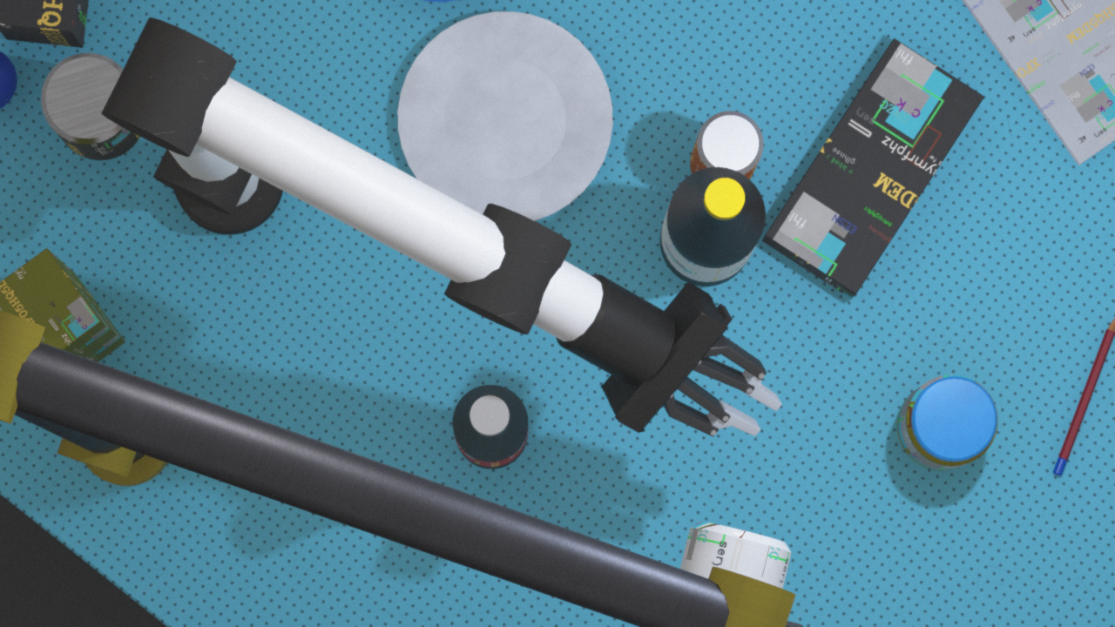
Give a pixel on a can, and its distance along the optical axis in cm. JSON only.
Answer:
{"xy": [83, 104], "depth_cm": 312.5}

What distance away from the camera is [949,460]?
3113 mm

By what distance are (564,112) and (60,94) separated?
1.373 feet

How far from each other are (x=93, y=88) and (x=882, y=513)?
2.398ft

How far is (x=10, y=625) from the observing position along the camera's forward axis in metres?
4.088

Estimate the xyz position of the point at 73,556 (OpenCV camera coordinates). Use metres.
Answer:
(-0.507, 0.254, 4.095)

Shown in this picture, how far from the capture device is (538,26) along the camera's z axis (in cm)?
323.2

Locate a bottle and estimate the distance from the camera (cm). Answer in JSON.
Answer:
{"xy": [490, 427], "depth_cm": 298.4}

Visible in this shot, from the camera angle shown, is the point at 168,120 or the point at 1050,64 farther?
the point at 1050,64

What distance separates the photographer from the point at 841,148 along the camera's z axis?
319.6 centimetres

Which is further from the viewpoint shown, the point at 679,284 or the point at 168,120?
the point at 679,284

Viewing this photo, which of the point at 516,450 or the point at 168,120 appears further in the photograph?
the point at 516,450

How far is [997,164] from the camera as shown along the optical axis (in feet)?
10.627

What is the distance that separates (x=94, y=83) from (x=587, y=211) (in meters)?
0.421

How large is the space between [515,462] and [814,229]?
1.021 feet

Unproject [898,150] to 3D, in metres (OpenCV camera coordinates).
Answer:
(0.279, -0.134, 3.197)

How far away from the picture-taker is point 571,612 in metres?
3.203

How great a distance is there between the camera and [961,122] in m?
3.199

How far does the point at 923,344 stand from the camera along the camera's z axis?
3225 mm
